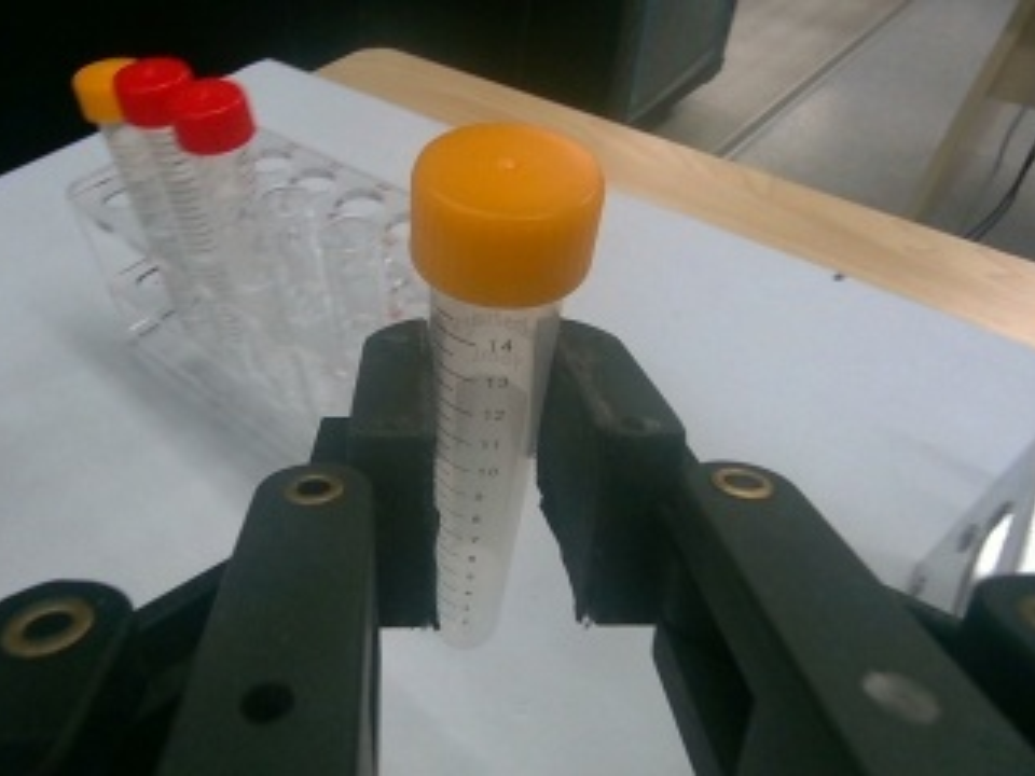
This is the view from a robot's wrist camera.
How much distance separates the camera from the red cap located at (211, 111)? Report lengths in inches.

6.8 in, roughly.

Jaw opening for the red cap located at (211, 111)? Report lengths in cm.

I'd estimate 1.8 cm.

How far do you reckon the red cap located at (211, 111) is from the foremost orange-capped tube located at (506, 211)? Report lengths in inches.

roughly 5.4 in

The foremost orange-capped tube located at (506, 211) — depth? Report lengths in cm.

About 6.4 cm.

